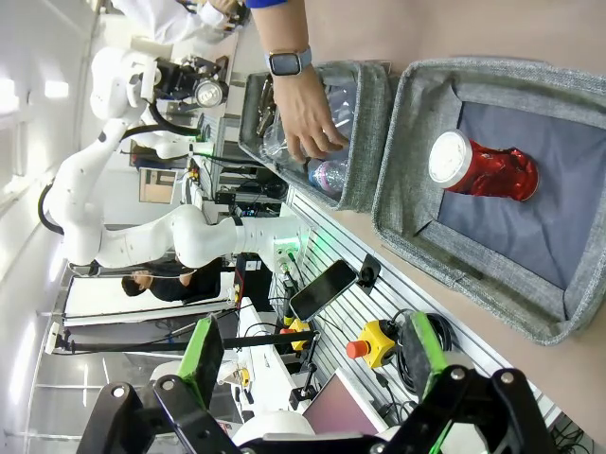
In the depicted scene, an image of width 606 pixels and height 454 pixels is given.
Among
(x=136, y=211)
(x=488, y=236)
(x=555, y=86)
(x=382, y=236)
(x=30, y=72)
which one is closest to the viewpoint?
(x=555, y=86)

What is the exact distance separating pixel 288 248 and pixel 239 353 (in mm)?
558

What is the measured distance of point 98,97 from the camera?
2.204 ft

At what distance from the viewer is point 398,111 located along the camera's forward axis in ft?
1.274

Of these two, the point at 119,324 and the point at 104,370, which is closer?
the point at 104,370

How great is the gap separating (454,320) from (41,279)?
4226 millimetres

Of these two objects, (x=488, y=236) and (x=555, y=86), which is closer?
(x=555, y=86)

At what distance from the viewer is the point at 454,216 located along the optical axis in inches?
15.89

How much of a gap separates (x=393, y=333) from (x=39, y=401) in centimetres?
354.5

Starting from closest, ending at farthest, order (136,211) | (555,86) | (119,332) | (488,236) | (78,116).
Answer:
(555,86), (488,236), (119,332), (78,116), (136,211)

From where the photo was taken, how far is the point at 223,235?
1.061 meters

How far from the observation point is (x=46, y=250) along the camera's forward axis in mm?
3344

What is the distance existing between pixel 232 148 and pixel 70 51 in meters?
3.196

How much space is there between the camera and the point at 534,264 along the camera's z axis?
30.0 cm

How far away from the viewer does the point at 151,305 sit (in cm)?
357.6

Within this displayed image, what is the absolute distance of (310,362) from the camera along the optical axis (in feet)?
3.333

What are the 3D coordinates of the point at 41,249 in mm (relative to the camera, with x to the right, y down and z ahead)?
(-3057, 183, 3178)

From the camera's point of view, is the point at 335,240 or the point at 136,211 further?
the point at 136,211

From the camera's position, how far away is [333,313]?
921mm

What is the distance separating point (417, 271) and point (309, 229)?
615 millimetres

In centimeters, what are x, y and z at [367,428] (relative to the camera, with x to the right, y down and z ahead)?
(13.9, 42.4, 65.3)

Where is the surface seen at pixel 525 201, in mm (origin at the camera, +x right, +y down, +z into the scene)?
(235, -34, 311)

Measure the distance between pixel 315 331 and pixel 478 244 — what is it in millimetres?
537
